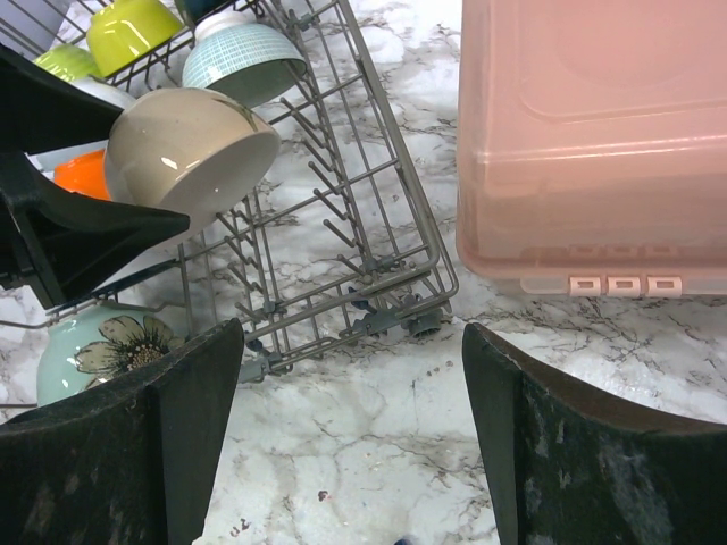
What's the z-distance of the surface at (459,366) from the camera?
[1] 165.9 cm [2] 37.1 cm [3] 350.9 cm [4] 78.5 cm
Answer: 2
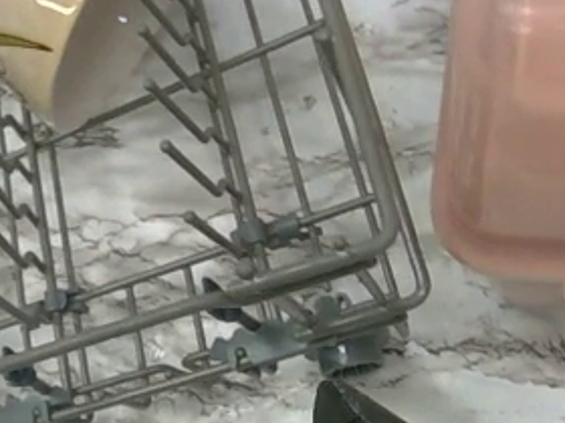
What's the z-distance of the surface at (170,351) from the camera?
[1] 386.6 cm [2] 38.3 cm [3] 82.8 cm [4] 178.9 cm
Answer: 2
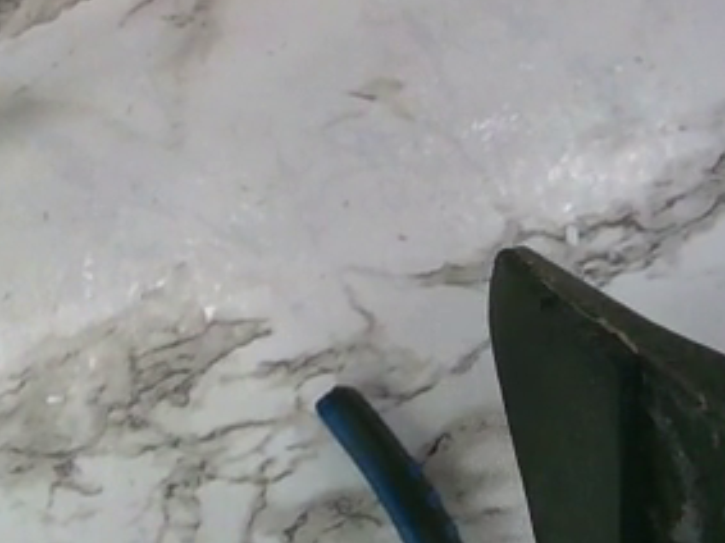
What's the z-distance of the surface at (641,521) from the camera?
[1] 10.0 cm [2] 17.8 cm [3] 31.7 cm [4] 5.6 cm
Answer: 1
